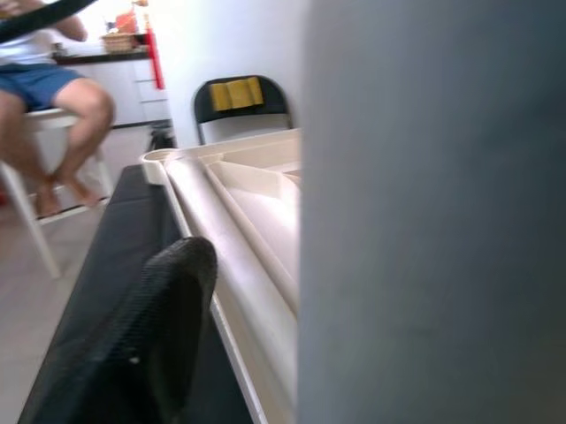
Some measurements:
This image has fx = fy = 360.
Kindly provide the distance between the surface at (186, 276) and the black folding chair at (233, 102). [centimetres] Tell me briefly.
=> Looks like 86.0 cm.
I'd like to know the distance between the surface at (513, 142) and the surface at (204, 299). [centimetres] Tell me briefly.
=> Roughly 15.3 cm in a straight line.
Please compare the surface at (204, 299) and the black folding chair at (233, 102) and say which is nearer to the camera. Answer in a sentence.
=> The surface at (204, 299) is nearer the lens.
I want to know how far the surface at (189, 261) is from the camera. [centimetres] Answer in a sentence.
=> I'd say 8.4 cm.
i need the depth for the surface at (170, 327)
[centimetres] Tell me briefly.
=> 6.9 cm.
